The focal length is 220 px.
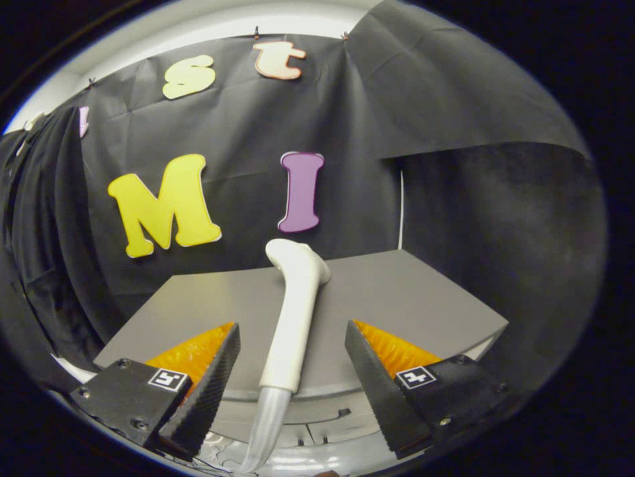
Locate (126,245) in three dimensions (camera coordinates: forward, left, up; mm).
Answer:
(504, 617, -18)

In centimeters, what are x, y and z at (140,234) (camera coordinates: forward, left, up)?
(51.6, 55.1, 2.1)

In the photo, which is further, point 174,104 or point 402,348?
point 174,104

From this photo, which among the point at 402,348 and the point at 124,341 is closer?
the point at 402,348

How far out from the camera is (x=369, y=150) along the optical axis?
671mm

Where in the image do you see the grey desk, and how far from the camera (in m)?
(428, 298), 0.279 m

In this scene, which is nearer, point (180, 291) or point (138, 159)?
point (180, 291)

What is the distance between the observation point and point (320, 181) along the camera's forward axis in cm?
70.5

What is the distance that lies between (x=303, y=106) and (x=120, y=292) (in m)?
0.995

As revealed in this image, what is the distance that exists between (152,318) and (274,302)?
204mm

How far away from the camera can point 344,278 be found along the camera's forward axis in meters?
0.368

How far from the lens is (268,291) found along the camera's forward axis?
339 millimetres

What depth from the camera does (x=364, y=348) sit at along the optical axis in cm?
10.7

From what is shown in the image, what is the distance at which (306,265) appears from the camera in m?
0.292

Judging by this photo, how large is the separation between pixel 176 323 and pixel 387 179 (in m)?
0.732

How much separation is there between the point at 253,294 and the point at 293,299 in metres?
0.132

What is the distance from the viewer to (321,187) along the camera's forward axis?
28.03 inches

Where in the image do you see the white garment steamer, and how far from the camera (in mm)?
[292,318], 203 mm

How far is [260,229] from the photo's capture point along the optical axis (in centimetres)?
66.1
